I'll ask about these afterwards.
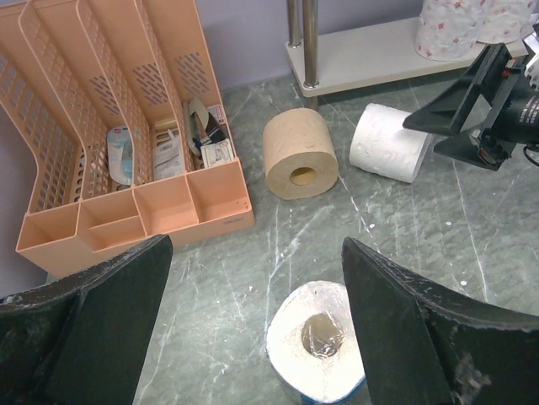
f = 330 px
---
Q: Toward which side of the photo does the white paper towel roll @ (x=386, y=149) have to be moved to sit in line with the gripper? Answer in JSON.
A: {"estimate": "left"}
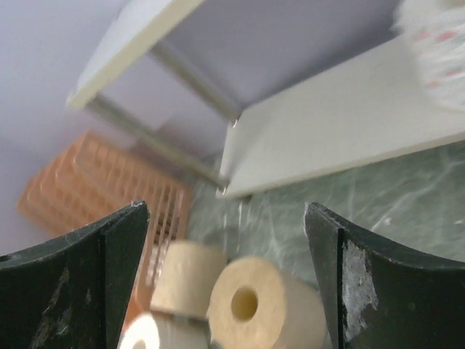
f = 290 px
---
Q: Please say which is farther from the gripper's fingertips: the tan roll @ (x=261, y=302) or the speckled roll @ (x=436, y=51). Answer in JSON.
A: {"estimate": "speckled roll"}
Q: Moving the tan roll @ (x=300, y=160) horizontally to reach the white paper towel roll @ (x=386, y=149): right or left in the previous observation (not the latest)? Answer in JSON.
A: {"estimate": "right"}
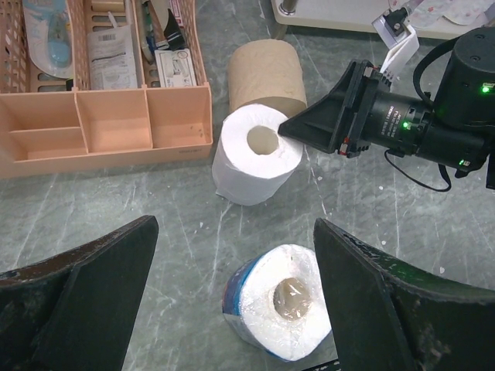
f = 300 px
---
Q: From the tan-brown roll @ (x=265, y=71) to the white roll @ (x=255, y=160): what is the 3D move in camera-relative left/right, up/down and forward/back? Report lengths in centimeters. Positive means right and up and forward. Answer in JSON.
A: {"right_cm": -1.6, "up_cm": -12.8, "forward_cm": -5.4}
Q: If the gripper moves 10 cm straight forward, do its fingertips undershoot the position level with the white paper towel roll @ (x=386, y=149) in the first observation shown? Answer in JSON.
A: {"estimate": true}
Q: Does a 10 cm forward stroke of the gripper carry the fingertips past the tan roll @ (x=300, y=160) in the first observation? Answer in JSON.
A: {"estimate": false}
